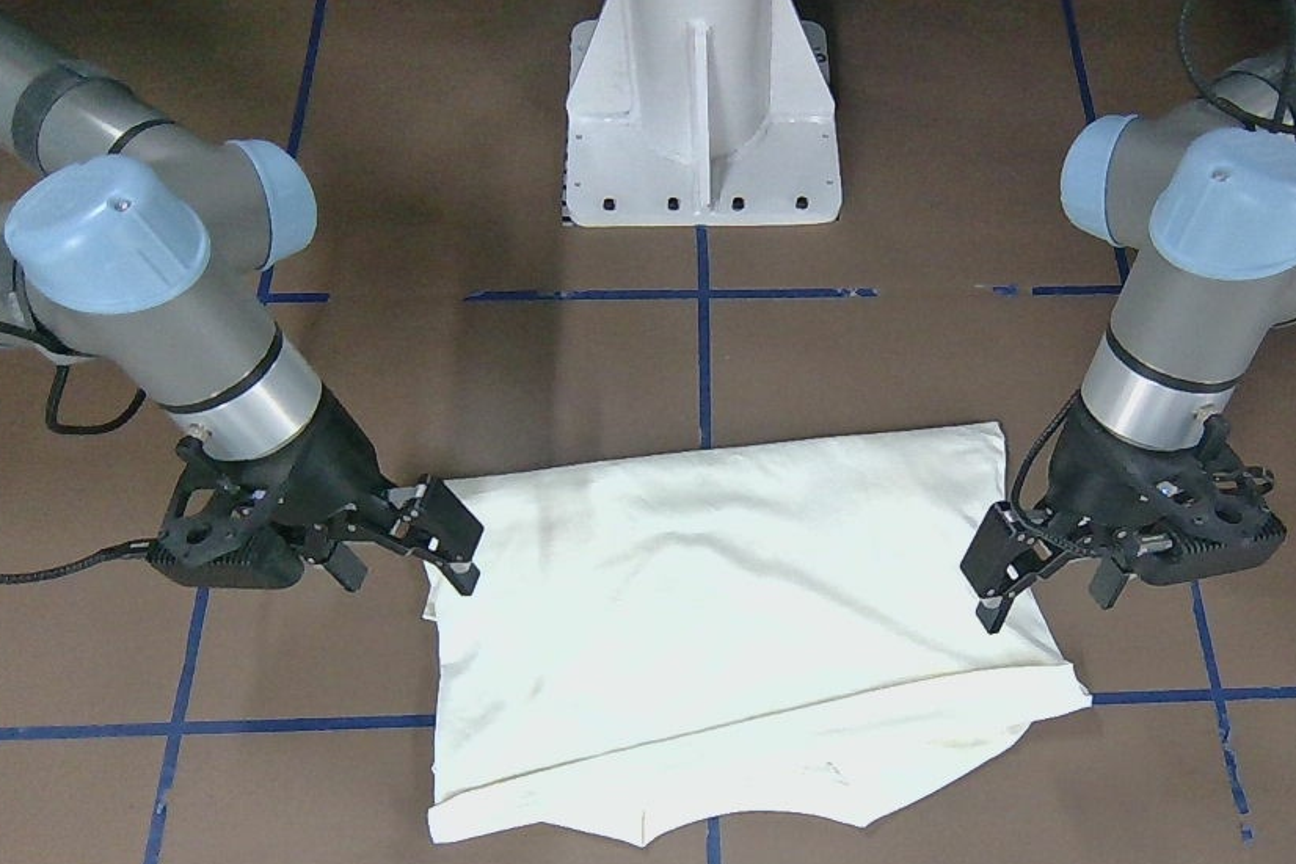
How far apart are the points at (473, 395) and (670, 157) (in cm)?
31.3
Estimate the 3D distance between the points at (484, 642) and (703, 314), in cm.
36.4
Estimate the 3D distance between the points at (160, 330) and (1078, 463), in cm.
47.3
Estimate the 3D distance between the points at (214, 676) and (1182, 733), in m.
0.746
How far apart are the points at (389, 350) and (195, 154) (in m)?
0.321
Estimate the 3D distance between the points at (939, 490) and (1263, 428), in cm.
31.6
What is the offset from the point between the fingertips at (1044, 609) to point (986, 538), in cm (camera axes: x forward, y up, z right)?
-7.9, 4.6, -5.4
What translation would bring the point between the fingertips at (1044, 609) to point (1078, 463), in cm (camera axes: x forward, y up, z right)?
-12.0, 8.8, -0.9
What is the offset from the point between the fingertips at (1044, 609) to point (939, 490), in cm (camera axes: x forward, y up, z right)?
15.0, 9.2, -5.0
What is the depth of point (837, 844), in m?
0.794
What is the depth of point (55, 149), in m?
0.641
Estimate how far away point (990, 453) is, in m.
0.914
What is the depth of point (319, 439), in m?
0.616
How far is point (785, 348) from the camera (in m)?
0.974
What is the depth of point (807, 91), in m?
1.046
